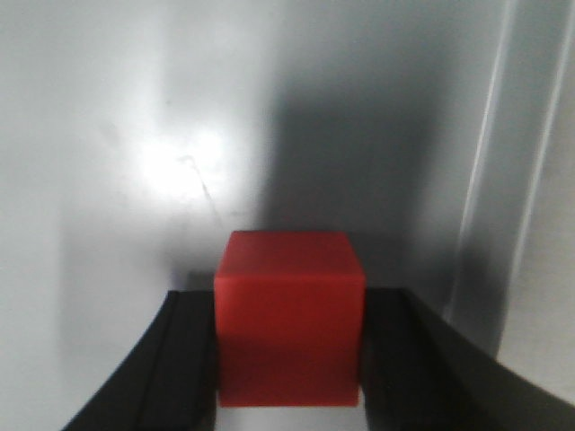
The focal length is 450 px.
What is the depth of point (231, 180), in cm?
13.0
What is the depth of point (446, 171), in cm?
12.9
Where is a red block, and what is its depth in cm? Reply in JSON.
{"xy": [290, 287], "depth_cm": 10.5}
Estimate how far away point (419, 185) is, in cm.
13.0
